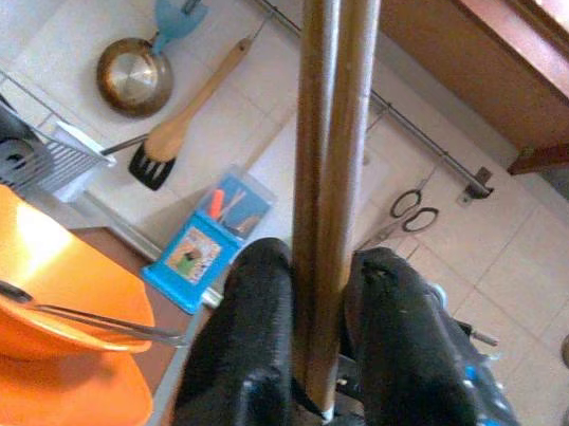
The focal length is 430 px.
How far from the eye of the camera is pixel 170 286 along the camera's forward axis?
69.1 centimetres

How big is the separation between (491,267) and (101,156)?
0.77 meters

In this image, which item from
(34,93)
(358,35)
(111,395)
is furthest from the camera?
(34,93)

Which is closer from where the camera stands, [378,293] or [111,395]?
[378,293]

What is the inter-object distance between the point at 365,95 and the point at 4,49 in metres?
0.88

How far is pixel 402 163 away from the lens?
0.85m

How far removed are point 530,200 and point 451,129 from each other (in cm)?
22.6

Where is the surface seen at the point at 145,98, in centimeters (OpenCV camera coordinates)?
(-26.1, -21.3, 79.8)

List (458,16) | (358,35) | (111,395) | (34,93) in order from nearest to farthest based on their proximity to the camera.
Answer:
1. (358,35)
2. (111,395)
3. (458,16)
4. (34,93)

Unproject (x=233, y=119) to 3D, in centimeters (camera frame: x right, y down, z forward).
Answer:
(-9.9, -17.7, 82.2)

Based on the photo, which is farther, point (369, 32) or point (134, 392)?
point (134, 392)

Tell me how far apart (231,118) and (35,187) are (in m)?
0.36

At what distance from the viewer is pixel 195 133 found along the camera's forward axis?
0.82 meters

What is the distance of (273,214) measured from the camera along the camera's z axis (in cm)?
80.4

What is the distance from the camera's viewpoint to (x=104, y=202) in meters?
0.81

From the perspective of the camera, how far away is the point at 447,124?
2.813ft

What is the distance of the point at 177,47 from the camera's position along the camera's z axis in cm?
81.4

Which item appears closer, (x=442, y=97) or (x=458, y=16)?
(x=458, y=16)

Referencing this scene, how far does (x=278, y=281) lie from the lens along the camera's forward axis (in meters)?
0.08

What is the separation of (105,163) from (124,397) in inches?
16.86

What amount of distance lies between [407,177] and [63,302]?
2.224ft

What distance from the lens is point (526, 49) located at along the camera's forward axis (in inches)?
23.53

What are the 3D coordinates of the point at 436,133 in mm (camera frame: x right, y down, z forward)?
(304, -158, 856)
